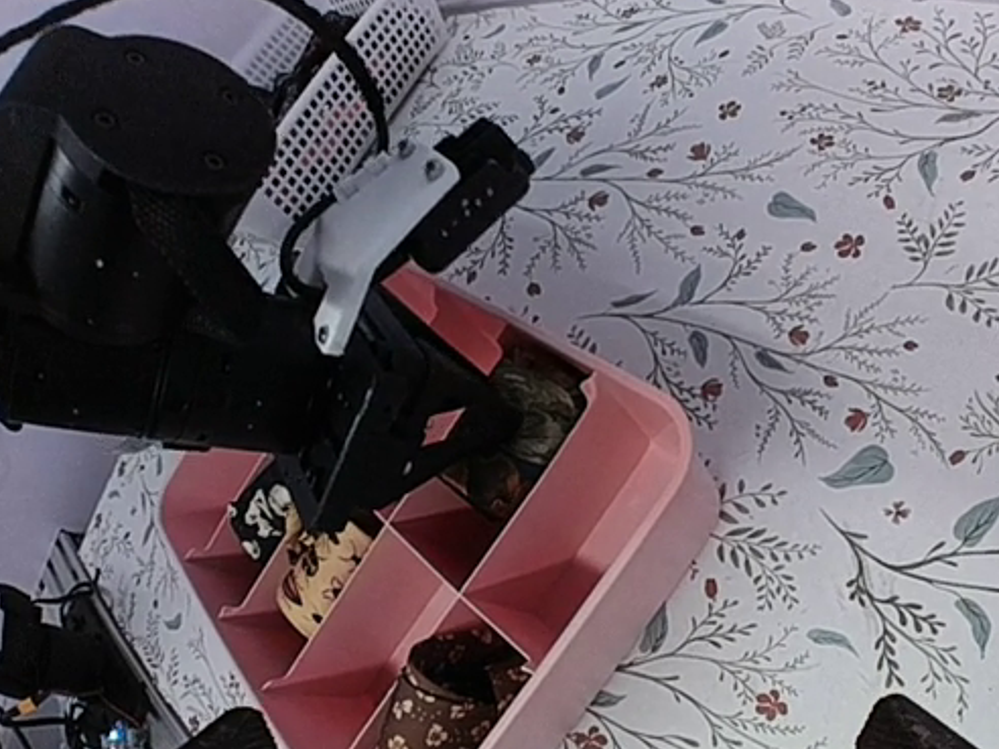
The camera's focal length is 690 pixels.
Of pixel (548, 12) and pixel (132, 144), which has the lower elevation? Pixel (548, 12).
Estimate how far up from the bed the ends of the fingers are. 21.9 centimetres.
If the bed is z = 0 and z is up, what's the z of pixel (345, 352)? 17.6 centimetres.
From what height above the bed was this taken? 31.5 centimetres.
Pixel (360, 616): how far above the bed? 5.1 centimetres.
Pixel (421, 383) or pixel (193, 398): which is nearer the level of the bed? Pixel (421, 383).
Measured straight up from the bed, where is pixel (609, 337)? 0.0 centimetres.
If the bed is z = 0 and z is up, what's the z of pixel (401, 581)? 4.1 centimetres.
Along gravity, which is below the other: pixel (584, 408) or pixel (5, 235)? Pixel (584, 408).
